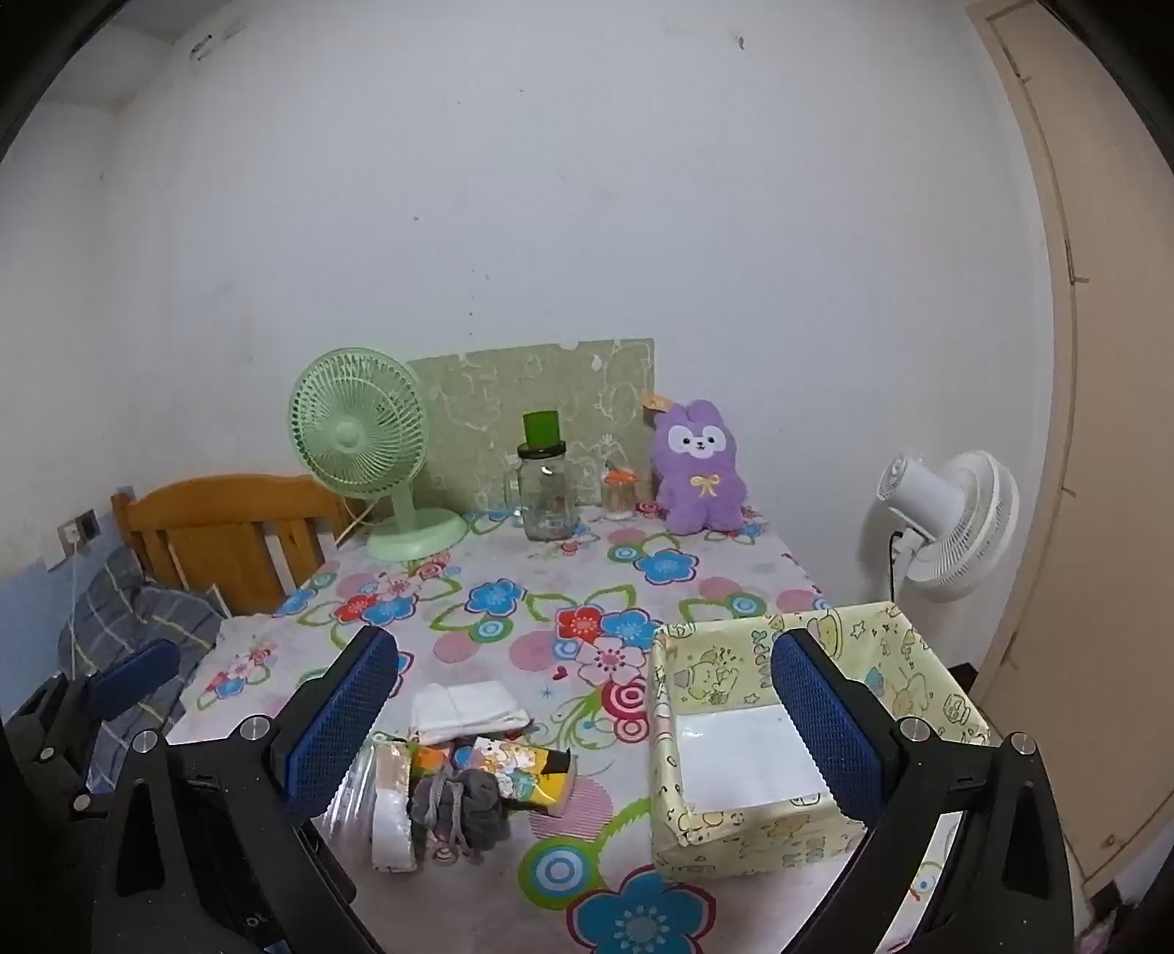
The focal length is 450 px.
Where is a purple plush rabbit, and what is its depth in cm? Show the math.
Location: (703, 492)
Opposite edges: (657, 473), (734, 462)
Span in pixels = √((734 - 657)² + (473 - 462)²) = 78 px
Actual span ≈ 12.0 cm
Distance = focal length × actual span / span in pixels = 450 × 12.0 / 78 = 69.2 cm
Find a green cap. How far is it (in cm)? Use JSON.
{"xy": [540, 425], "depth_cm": 62.7}
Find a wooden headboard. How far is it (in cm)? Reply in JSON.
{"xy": [205, 521], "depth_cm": 79.6}
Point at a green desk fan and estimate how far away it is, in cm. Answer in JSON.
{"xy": [356, 409], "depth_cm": 51.8}
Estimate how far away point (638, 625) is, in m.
0.461
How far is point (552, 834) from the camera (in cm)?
24.2
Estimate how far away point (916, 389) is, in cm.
70.0
